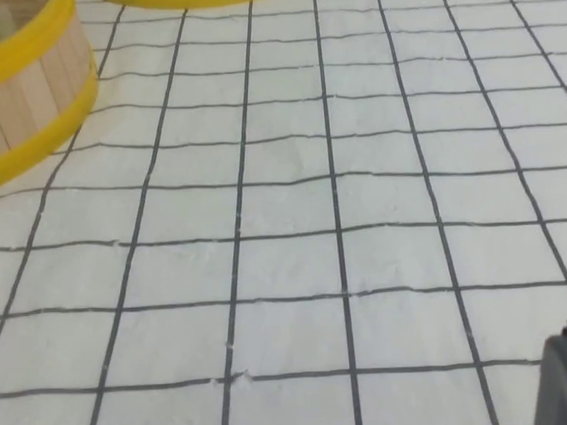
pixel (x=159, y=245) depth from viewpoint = 32.3 cm.
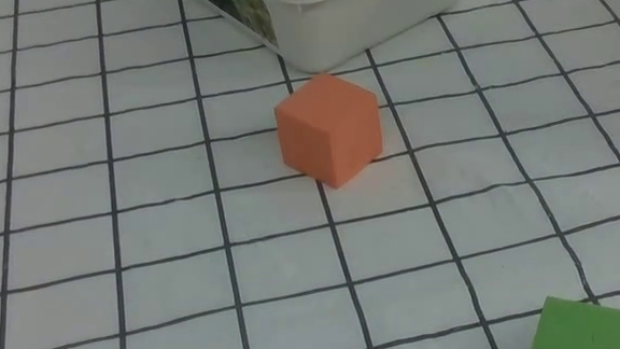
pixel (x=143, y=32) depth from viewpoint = 59.9 cm.
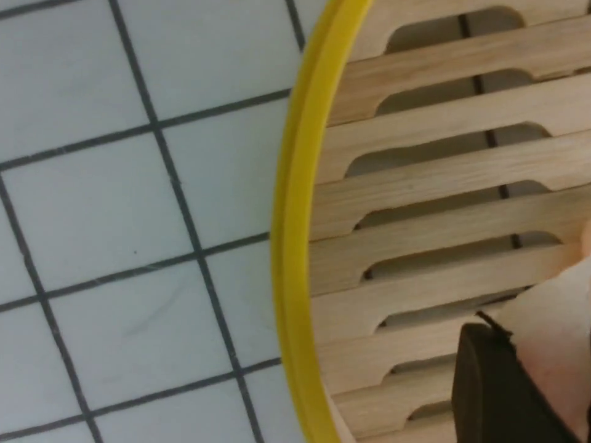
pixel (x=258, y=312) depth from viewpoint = 17.8 cm.
